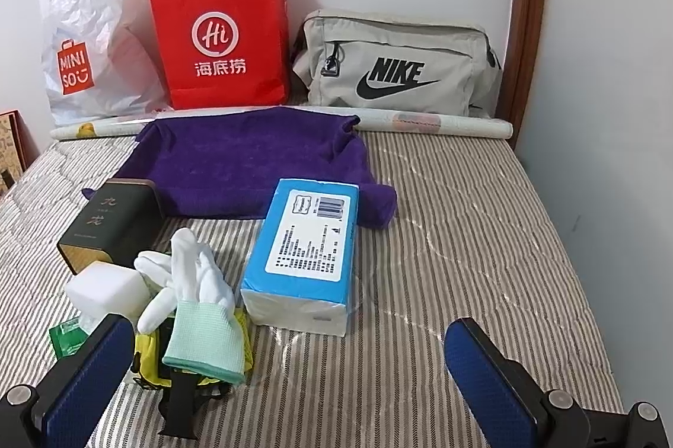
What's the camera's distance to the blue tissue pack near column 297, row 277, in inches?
Maybe 12.0 inches.

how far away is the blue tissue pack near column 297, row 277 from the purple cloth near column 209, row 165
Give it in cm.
The distance is about 29.7 centimeters.

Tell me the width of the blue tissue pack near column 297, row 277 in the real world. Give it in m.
It's about 0.089 meters across.

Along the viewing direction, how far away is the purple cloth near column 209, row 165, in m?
That's 0.540 meters.

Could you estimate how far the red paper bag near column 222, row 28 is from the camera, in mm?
Close to 572 millimeters.

